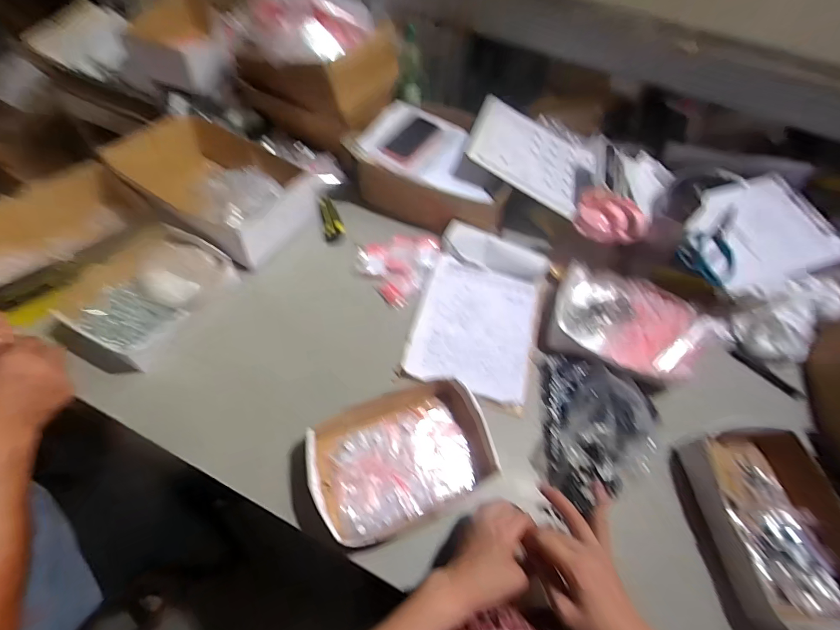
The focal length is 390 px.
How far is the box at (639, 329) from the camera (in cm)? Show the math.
Endpoints: (558, 285), (696, 360)
True span ~ 28.3 cm
Span in the image = sqrt((696 - 558)**2 + (360 - 285)**2) = 157 px
Distance from the camera = focal length * true span / span in the image = 390 * 28.3 / 157 = 70.3 cm
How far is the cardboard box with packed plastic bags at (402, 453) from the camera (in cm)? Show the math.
Endpoints: (313, 503), (484, 417)
True span ~ 27.8 cm
Span in the image = sqrt((484 - 313)**2 + (503 - 417)**2) = 191 px
Distance from the camera = focal length * true span / span in the image = 390 * 27.8 / 191 = 56.8 cm
